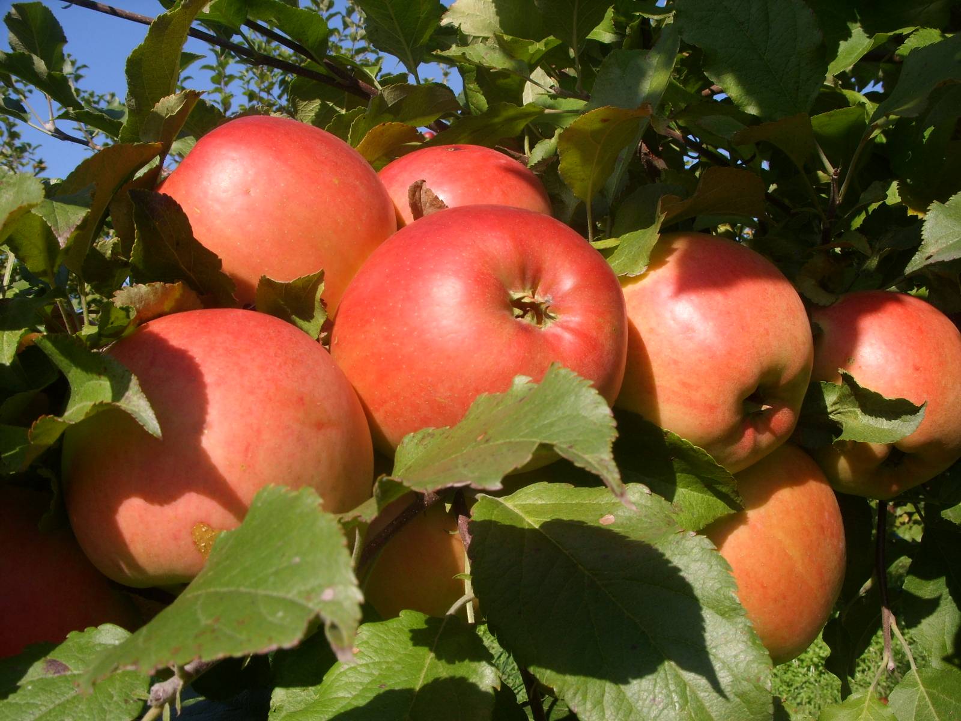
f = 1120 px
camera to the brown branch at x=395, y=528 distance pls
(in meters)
0.321 m.
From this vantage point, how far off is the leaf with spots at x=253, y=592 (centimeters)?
Somewhere near 23.7 cm.
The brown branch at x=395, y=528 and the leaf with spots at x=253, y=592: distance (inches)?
It's about 3.4 in.
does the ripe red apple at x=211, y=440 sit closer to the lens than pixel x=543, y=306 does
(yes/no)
Yes
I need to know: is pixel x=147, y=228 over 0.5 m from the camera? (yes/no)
No
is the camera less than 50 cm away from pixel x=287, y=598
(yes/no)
Yes
